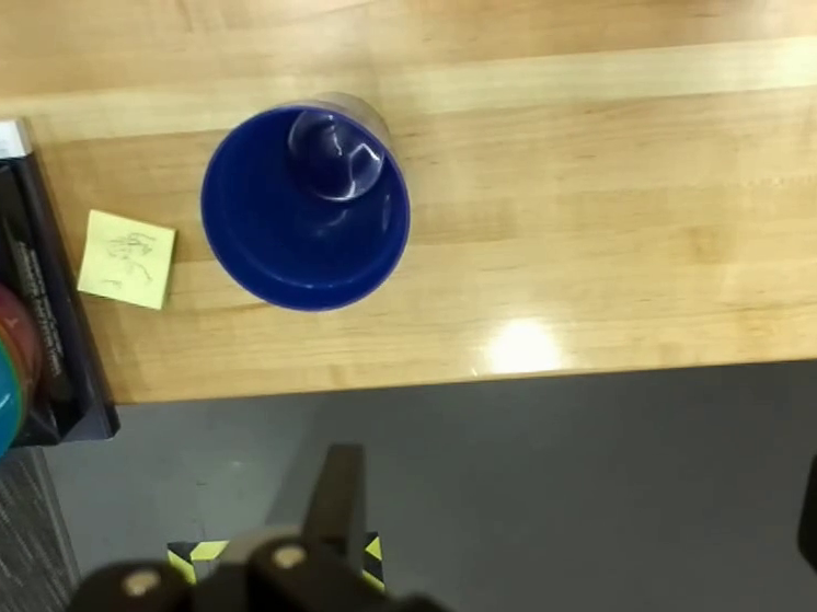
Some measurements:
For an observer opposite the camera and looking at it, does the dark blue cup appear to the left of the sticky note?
yes
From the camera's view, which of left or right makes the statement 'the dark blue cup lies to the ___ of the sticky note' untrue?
left
